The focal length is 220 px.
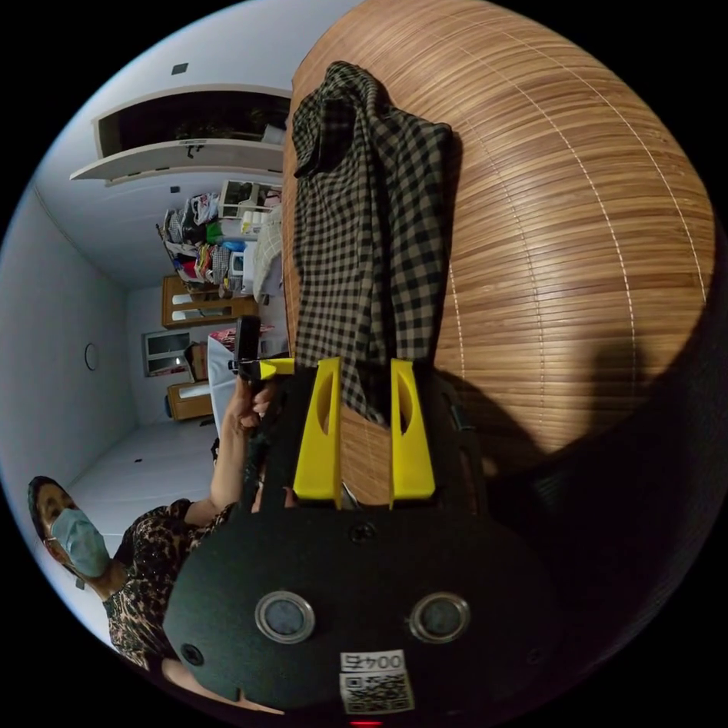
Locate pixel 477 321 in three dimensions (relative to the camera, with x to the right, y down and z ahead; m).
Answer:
(0.093, -0.035, 0.161)

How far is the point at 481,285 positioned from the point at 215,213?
129.65 inches

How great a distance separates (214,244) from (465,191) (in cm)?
335.5

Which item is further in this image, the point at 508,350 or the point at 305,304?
the point at 305,304

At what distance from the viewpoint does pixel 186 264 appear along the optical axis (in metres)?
2.475

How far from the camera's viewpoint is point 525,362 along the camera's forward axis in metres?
0.133

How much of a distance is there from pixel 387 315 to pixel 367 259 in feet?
0.215

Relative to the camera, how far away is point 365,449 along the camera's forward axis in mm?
338

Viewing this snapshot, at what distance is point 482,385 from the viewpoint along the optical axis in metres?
0.164

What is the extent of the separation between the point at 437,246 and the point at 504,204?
0.225 ft

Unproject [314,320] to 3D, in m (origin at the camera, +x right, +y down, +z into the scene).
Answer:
(-0.083, -0.073, 0.352)

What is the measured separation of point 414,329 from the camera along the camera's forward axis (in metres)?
0.197

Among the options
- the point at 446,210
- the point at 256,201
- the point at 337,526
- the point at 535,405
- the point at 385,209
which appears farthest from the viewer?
the point at 256,201

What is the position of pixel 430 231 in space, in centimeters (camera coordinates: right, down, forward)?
(5.5, -11.2, 15.8)

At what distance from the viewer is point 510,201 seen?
11.5 cm

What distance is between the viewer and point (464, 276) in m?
0.163

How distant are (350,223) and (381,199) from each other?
6.9 cm

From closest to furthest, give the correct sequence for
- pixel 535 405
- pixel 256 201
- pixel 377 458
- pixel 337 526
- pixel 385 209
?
pixel 337 526, pixel 535 405, pixel 385 209, pixel 377 458, pixel 256 201

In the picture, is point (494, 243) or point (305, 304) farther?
point (305, 304)

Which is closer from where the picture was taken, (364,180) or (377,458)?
(364,180)

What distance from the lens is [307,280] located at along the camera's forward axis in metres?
0.353

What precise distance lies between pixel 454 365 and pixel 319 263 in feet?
0.889

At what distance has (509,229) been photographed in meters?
0.123
